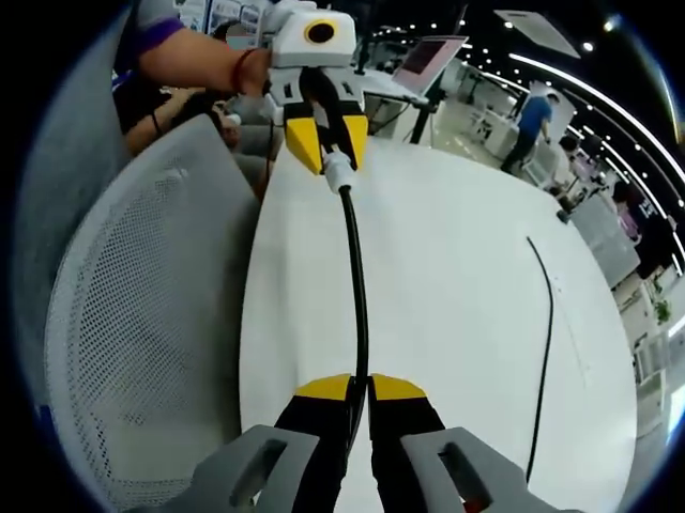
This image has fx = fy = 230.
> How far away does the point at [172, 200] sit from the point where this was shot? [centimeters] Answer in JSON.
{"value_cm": 18.0}
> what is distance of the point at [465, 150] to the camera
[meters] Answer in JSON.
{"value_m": 2.968}
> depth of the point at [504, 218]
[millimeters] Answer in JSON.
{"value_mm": 464}
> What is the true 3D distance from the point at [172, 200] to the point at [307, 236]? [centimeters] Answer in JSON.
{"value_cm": 18.8}
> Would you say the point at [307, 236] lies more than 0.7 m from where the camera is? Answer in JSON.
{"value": false}
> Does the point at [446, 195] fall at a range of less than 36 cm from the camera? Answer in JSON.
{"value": false}
